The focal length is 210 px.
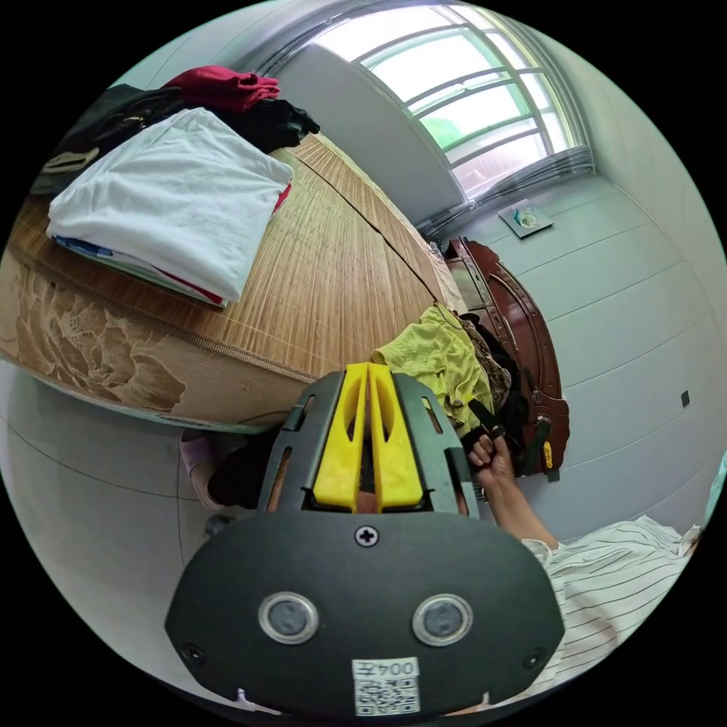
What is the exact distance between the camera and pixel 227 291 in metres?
0.231

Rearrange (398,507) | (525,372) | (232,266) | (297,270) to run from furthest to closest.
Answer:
(525,372), (297,270), (232,266), (398,507)

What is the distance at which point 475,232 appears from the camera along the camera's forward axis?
2.522 meters

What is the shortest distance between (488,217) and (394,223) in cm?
226.0

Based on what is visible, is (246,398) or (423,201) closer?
(246,398)

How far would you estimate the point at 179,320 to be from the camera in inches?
8.48

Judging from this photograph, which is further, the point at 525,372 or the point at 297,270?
the point at 525,372

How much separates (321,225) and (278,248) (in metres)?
0.265

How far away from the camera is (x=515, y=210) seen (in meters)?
2.100

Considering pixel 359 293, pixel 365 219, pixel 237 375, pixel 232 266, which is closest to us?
pixel 232 266

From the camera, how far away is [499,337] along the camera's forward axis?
70.64 inches

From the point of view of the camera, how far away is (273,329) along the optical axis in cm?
33.8

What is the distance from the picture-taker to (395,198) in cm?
233.8

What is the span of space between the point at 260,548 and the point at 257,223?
1.375 feet

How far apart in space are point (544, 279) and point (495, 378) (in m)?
1.717

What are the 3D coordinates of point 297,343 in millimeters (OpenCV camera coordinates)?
(-128, -47, 372)

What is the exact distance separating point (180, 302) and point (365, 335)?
0.429 metres

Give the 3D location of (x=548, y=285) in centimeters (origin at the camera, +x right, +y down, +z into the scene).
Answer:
(201.6, -93.8, 174.2)

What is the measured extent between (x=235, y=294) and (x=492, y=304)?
2305mm

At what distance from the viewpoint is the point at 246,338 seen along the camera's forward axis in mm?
292

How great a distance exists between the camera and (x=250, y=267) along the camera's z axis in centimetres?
25.9

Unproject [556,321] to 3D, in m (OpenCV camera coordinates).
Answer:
(1.938, -0.492, 1.638)
